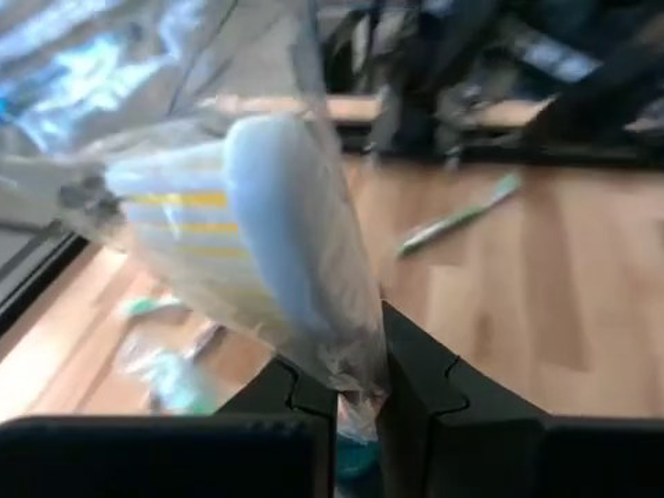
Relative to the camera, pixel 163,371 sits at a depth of 394mm.
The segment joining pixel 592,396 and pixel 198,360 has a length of 326mm.
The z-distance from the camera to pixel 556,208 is 522mm.
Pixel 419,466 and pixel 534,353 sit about 361mm from each other.
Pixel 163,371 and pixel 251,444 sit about 400mm from each other.
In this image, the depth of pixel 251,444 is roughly 34mm.
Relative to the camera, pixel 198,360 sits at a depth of 402mm.
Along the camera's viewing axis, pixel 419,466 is 63mm out.
